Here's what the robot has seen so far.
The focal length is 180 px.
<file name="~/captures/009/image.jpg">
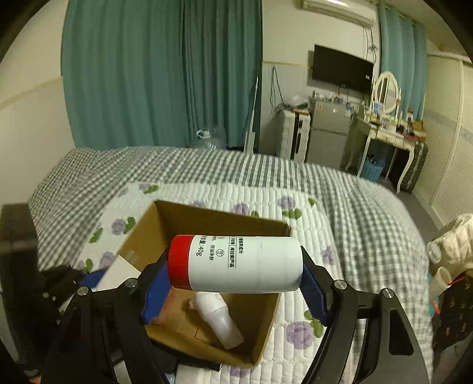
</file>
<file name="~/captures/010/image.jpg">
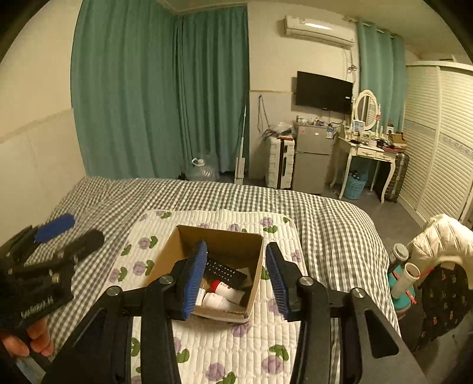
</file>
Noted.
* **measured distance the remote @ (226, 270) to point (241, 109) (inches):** 84.3
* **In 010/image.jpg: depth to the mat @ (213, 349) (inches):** 11.2
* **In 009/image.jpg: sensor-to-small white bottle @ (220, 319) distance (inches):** 8.4
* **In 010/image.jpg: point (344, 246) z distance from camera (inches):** 16.6
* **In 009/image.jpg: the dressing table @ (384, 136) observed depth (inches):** 51.1
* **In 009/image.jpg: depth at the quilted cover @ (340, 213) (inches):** 14.6
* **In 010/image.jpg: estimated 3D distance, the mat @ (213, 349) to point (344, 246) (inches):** 16.3
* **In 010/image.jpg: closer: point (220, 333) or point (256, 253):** point (220, 333)
